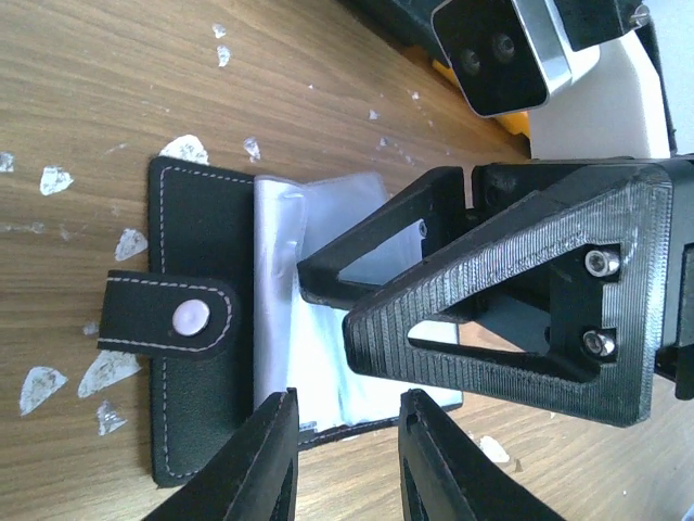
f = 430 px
Operator: How far apart, point to point, are the surface at <595, 436> and the surface at <162, 124> in mm?
Robot: 367 mm
Operator: closest to cam between the surface at <595, 436> and the surface at <665, 102>?
Robot: the surface at <665, 102>
Operator: Could you tell me how far apart the surface at <381, 185> and the surface at <118, 415> really are in mm?
Robot: 153 mm
Operator: What's the camera depth reading for the surface at <162, 124> in mm?
Robot: 149 mm
Operator: Any idea how far the surface at <665, 102> is from the surface at <555, 62> in mm?
Robot: 35 mm
Operator: How far is the surface at <573, 125> from me, looking through this camera in mm?
Robot: 142 mm
